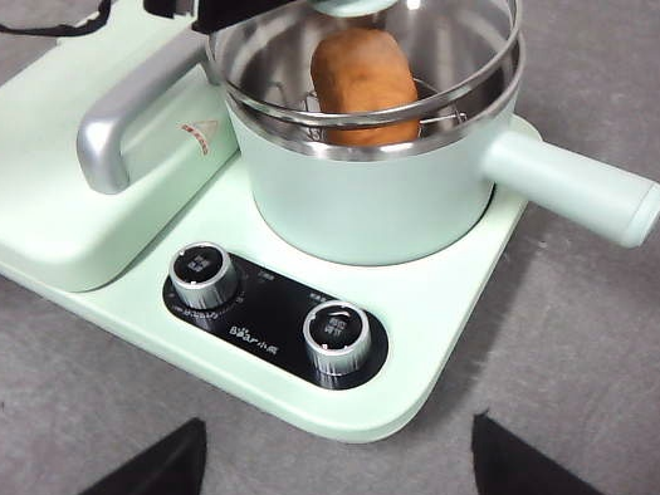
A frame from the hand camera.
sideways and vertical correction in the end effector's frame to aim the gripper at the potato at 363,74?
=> 0.5 inches to the right; 2.9 inches up
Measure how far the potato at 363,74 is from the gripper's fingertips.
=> approx 8.8 inches
